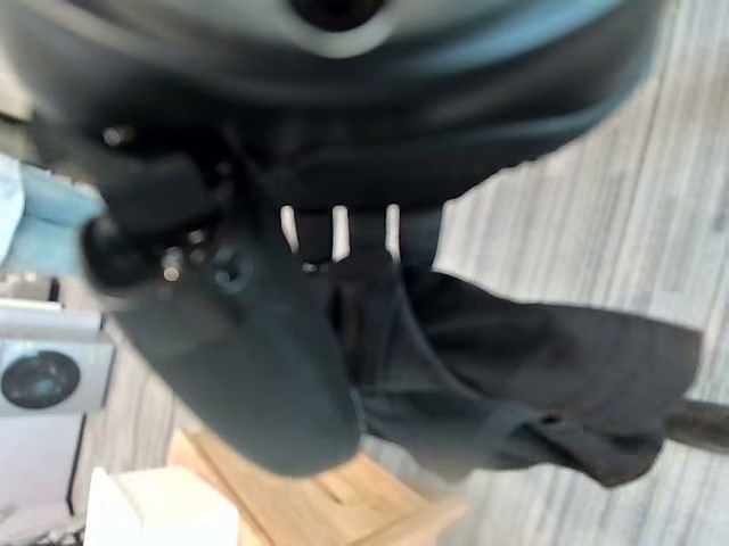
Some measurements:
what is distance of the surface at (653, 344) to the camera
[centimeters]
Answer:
9 cm or so.
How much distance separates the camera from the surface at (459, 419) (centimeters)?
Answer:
Its depth is about 9 cm.
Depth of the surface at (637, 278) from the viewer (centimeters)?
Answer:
Looks like 62 cm.
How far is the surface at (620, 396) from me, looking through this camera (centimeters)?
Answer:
About 8 cm from the camera.
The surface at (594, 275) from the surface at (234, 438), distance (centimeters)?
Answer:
The distance is about 76 cm.
